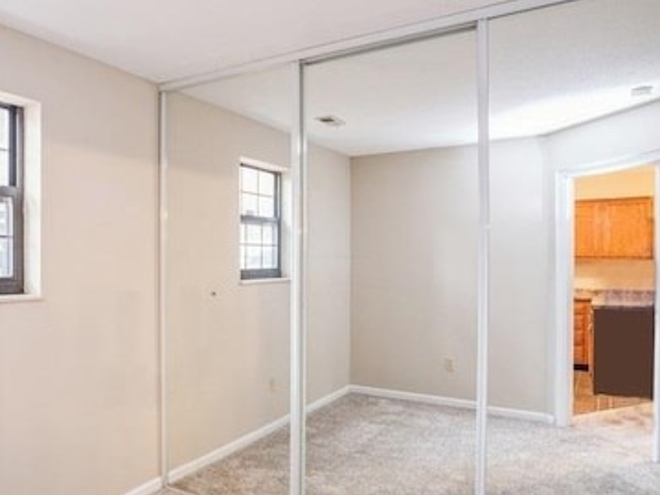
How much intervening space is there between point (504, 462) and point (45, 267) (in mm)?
2403

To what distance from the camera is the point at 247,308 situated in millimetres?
3368

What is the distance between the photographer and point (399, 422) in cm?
302

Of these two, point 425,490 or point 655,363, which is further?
point 655,363

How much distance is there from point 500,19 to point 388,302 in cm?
145

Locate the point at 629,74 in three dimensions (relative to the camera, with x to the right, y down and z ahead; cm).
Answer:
(134, -79, 271)

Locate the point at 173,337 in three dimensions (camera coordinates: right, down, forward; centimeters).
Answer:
(-100, 57, 337)

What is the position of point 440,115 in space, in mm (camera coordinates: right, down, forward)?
(538, -673, 2865)

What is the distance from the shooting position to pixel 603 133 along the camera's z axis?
2.96 meters

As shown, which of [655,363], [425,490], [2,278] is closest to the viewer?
[2,278]

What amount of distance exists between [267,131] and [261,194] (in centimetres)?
37

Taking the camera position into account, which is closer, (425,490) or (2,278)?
(2,278)

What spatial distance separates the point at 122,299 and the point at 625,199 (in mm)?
3220

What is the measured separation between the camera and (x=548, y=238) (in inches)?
110

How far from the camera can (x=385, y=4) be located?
94.6 inches

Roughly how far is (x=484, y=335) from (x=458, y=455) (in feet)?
2.08

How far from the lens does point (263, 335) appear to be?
3.31 meters

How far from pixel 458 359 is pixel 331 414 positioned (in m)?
0.79

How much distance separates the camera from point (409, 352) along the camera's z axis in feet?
9.74

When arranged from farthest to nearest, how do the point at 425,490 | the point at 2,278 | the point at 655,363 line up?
the point at 655,363 → the point at 425,490 → the point at 2,278

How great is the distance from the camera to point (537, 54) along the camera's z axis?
2.61 meters

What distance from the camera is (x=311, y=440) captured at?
10.1 ft
